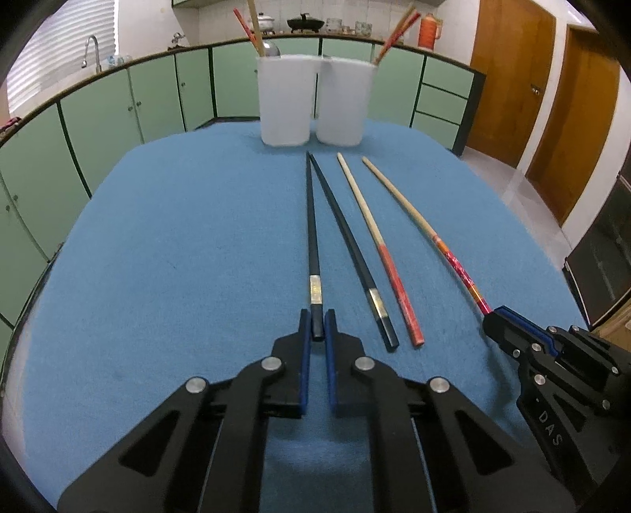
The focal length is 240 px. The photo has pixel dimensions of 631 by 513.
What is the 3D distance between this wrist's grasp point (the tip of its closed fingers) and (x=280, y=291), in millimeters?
35

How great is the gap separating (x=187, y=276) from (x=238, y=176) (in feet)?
0.433

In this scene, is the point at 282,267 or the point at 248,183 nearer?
the point at 282,267

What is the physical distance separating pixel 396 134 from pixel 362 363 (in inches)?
16.17

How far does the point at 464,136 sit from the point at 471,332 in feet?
6.337

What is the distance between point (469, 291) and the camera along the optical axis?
0.152 meters

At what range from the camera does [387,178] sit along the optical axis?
0.845 feet

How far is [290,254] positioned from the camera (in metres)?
0.174

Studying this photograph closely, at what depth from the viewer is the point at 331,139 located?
0.991 feet

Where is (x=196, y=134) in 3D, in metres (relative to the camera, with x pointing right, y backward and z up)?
(-0.202, -0.333, 0.208)

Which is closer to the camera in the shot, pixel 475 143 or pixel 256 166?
pixel 256 166

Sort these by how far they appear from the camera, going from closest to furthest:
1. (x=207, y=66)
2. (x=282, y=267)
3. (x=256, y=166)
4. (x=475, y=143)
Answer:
1. (x=282, y=267)
2. (x=256, y=166)
3. (x=207, y=66)
4. (x=475, y=143)

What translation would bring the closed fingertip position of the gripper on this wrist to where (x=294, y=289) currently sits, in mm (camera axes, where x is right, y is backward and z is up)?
(-15, -24, 15)

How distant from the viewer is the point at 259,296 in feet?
0.489

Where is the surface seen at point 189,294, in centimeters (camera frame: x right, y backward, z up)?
(-8.5, -14.5, -2.4)

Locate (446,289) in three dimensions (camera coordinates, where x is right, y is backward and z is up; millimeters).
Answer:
(95, -160, -23)

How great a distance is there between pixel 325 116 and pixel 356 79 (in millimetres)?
66

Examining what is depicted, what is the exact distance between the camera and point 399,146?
1.084ft

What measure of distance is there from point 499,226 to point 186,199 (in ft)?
1.122

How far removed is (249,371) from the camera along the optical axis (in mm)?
69

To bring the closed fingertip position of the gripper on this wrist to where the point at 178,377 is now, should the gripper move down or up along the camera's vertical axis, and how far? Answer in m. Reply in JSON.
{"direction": "down", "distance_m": 0.032}

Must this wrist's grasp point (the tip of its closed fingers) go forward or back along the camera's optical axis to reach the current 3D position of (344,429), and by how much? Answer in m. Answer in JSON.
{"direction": "back", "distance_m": 0.031}

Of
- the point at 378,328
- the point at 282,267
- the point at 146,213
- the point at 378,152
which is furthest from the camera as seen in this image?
the point at 378,152

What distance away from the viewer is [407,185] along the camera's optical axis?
0.250 m

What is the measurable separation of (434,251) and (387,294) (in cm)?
6.6

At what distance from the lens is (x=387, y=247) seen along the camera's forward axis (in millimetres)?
184

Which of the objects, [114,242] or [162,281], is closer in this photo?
[162,281]
